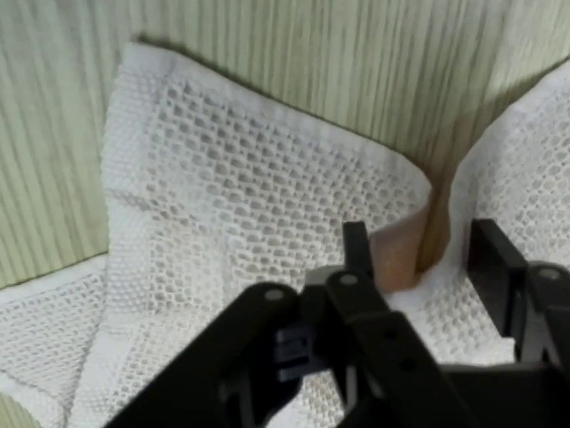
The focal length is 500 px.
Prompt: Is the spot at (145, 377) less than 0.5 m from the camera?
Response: Yep.

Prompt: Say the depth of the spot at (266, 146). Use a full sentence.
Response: The camera depth at the spot at (266, 146) is 0.185 m.

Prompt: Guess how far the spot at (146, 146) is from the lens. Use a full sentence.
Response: Seen from the camera, the spot at (146, 146) lies at a depth of 0.185 m.

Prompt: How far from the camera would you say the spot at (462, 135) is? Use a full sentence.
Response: In camera coordinates, the spot at (462, 135) has a depth of 0.179 m.

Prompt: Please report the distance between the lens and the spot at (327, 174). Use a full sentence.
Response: The camera depth at the spot at (327, 174) is 0.191 m.

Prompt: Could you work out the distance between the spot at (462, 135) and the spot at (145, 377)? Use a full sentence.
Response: As the crow flies, the spot at (462, 135) to the spot at (145, 377) is 0.194 m.

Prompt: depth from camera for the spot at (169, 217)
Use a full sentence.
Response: Seen from the camera, the spot at (169, 217) lies at a depth of 0.208 m.

